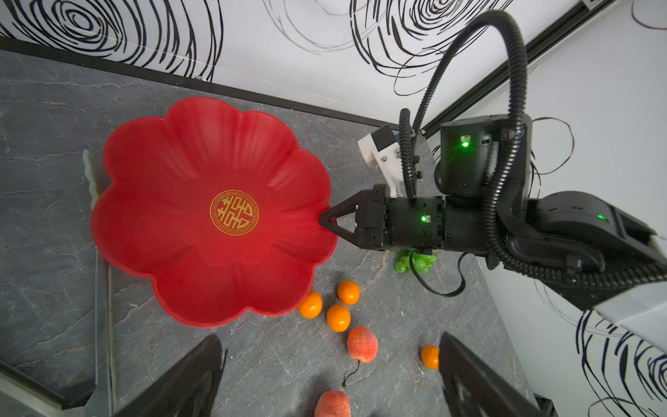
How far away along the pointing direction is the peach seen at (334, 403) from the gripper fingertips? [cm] Approx. 8.3 cm.
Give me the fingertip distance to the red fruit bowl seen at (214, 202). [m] Approx. 0.258 m.
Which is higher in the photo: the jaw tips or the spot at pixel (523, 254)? The spot at pixel (523, 254).
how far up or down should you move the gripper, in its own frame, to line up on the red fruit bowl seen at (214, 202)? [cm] Down 3.5 cm.
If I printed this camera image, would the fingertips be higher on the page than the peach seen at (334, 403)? Yes.
